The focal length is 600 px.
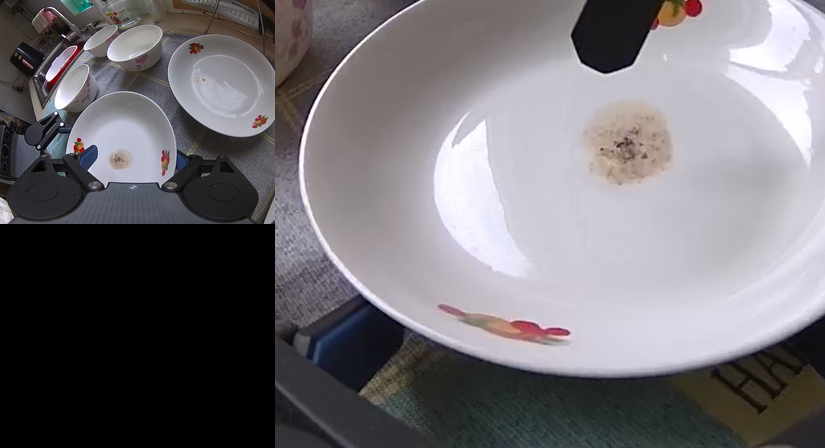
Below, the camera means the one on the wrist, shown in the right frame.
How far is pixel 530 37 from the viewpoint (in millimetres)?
217

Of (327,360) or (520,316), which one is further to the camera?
(520,316)

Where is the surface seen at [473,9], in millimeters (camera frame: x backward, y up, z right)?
(-211, 78, -29)

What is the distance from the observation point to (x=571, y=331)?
0.14 m

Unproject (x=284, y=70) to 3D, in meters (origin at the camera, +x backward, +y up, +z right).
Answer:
(-0.240, 0.064, -0.118)

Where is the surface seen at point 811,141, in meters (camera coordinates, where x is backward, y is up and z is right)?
(-0.172, 0.024, 0.080)

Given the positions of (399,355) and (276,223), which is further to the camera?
(276,223)

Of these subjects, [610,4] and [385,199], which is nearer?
[610,4]

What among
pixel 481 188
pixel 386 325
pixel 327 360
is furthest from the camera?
pixel 481 188

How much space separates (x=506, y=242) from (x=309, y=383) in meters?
0.09

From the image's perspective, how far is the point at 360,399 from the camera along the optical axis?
0.08 m

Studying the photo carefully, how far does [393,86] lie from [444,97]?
1.9 centimetres

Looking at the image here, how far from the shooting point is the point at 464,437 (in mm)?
141

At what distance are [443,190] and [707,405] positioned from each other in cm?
9.9

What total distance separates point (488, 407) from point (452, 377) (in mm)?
13

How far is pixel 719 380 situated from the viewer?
0.14 m

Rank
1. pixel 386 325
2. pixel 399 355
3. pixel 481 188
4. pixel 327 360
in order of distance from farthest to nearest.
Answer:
1. pixel 481 188
2. pixel 399 355
3. pixel 386 325
4. pixel 327 360

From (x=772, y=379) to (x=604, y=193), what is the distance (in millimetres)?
73

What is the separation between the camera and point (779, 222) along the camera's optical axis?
0.16m

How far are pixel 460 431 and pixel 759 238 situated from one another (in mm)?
94

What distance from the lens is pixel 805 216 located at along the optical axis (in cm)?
15.6

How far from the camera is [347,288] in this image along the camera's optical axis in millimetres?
174

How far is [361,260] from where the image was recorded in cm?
13.5
